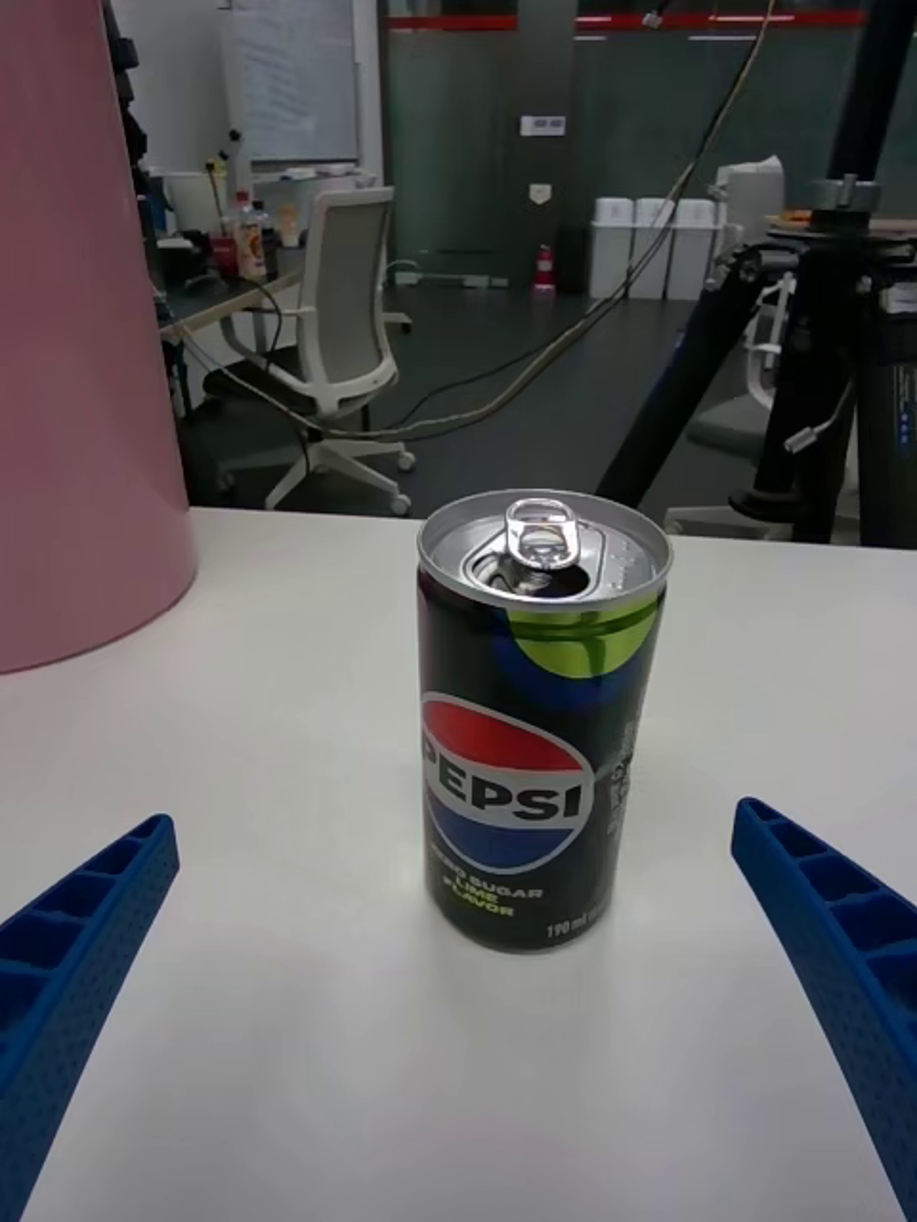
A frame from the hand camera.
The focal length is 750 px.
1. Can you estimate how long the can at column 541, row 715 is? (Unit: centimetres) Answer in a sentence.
The physical length of the can at column 541, row 715 comes to roughly 11.2 cm.
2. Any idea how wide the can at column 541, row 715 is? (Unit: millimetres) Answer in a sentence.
The physical width of the can at column 541, row 715 comes out to 47 mm.
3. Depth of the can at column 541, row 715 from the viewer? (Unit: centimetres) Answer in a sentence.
Looking through the camera, the can at column 541, row 715 is about 14.6 cm away.
